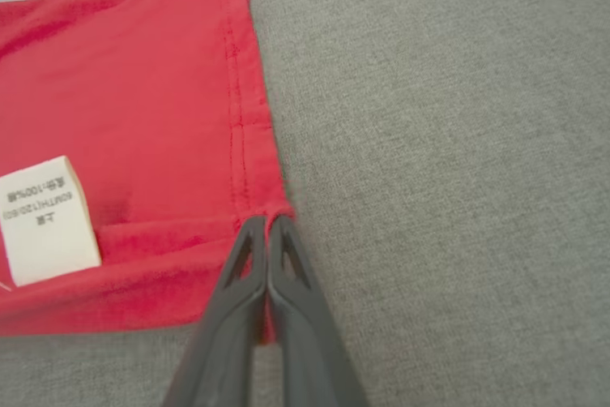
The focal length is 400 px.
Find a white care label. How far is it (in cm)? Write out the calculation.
Position in the image: (52, 250)
Edges: (30, 167), (58, 275)
Span in the image = sqrt((58 - 30)**2 + (275 - 167)**2) = 112 px
Actual span ~ 3.2 cm
Depth = focal length * actual span / span in the image = 400 * 3.2 / 112 = 11.4 cm
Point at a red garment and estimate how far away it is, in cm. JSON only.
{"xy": [106, 78], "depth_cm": 22.1}
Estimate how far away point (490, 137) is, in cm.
14.8
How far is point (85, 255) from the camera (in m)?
0.12
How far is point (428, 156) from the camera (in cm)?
14.9
